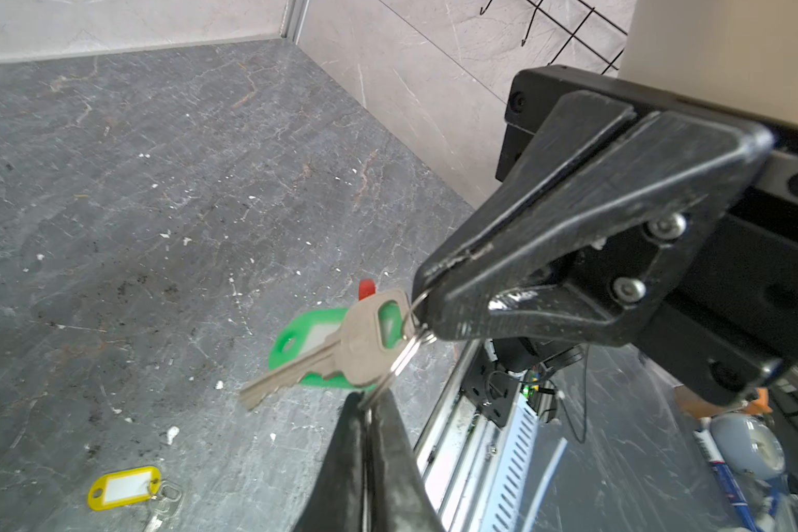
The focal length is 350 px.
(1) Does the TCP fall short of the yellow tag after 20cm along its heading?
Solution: Nope.
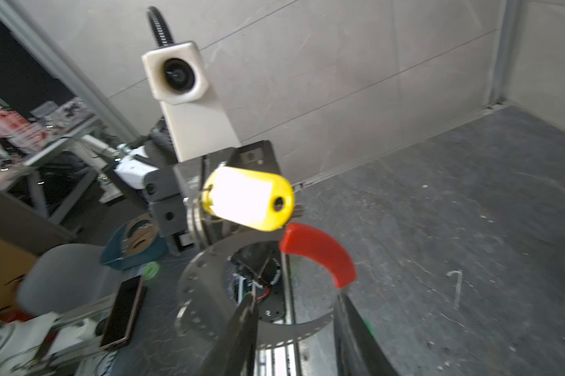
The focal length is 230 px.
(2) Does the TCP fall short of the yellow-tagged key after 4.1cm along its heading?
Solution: Nope.
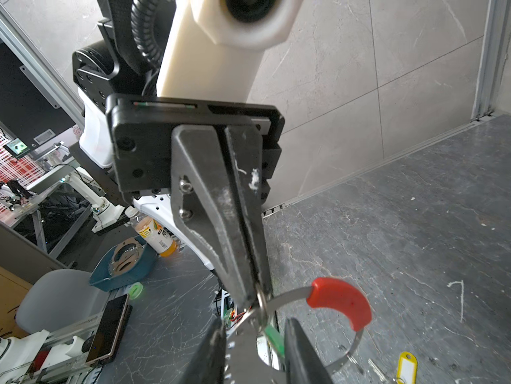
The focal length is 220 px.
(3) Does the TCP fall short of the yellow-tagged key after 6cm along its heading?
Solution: Yep.
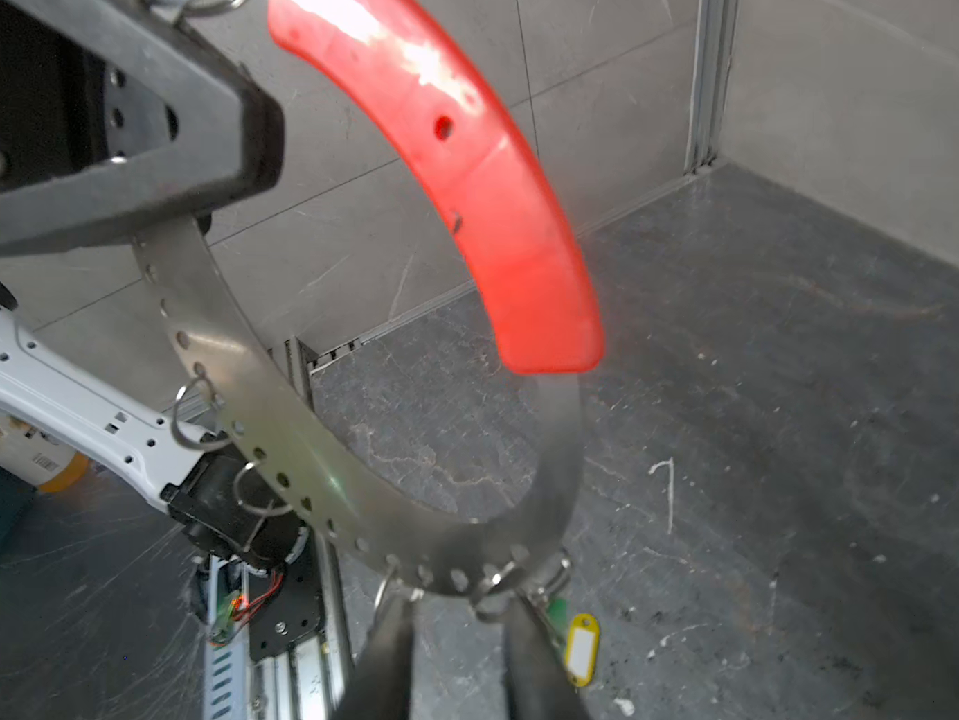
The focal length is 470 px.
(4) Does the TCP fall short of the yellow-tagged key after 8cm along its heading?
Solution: Yep.
